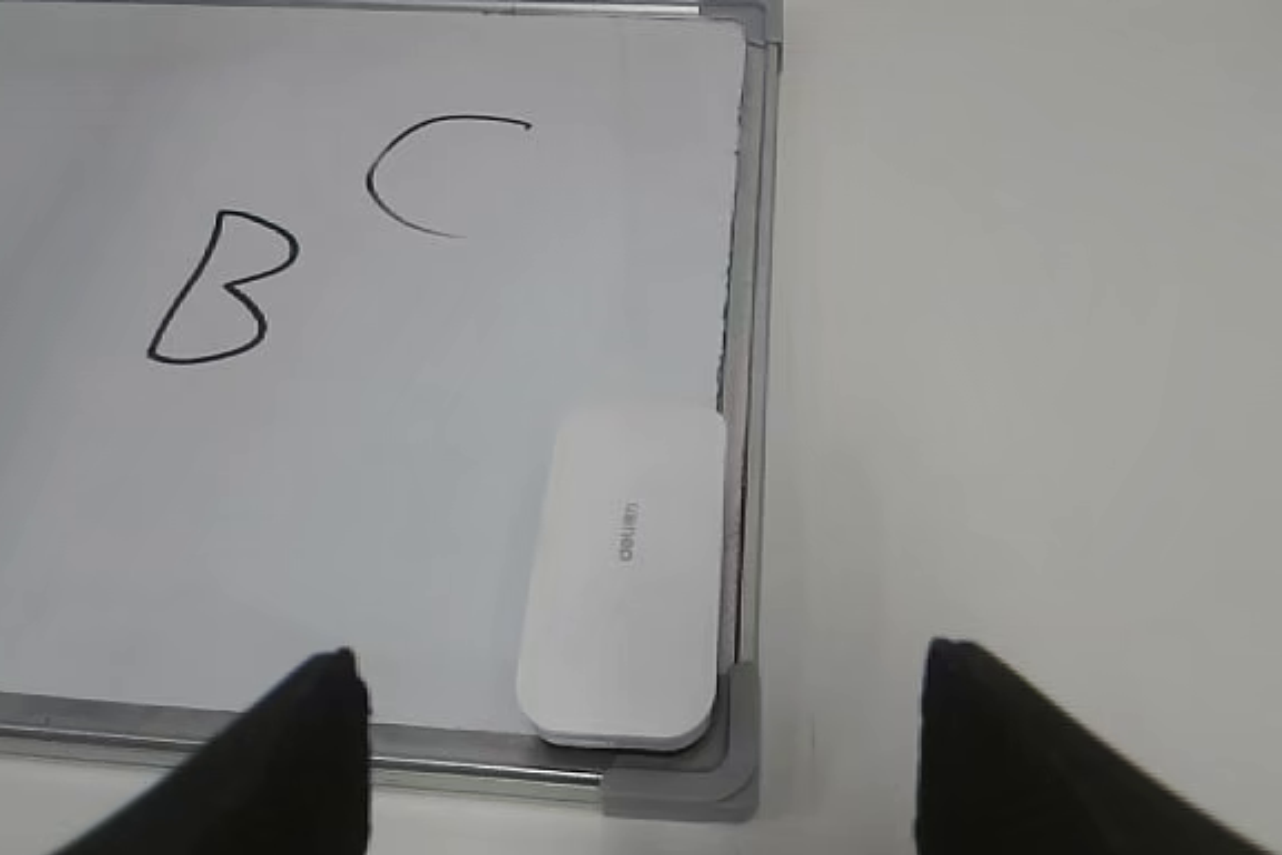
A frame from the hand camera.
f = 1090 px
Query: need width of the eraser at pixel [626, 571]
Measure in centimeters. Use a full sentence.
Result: The width across the eraser at pixel [626, 571] works out to 6.3 cm.
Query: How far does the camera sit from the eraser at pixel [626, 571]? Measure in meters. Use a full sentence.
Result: From the viewpoint of this photo, the eraser at pixel [626, 571] is 0.360 m away.
